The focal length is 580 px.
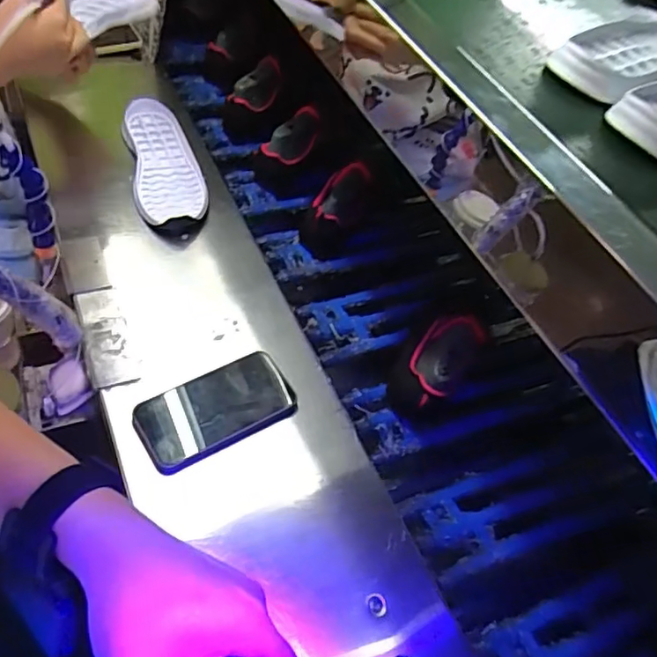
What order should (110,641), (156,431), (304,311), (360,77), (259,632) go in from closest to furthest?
(110,641)
(259,632)
(156,431)
(304,311)
(360,77)

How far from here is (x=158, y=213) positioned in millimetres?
781

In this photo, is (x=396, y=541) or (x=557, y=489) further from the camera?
(x=557, y=489)

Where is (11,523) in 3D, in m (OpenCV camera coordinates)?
(-0.176, 0.107, 0.310)

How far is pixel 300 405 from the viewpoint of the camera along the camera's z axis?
650 mm

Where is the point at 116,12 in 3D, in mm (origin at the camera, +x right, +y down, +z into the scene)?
(-289, -427, 762)

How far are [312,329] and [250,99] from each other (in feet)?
1.432

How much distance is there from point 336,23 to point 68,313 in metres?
0.595

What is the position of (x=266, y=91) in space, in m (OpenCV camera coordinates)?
(-0.107, -0.394, 0.954)

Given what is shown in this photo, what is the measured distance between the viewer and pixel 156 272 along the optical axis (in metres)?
0.727

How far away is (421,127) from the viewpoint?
110.3cm

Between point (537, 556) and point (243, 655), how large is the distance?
0.447m

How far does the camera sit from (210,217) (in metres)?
0.808

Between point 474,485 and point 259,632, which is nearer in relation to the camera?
point 259,632

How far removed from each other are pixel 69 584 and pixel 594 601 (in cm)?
54.2

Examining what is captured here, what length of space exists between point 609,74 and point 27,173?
1.883 feet

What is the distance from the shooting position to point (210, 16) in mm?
1168

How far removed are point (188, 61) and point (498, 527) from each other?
1.037 meters

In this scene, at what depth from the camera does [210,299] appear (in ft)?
2.335

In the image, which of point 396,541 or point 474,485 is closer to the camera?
point 396,541

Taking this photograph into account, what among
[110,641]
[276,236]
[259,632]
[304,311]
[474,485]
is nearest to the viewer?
[110,641]

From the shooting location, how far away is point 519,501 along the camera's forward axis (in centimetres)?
68.7

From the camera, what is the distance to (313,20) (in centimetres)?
87.4
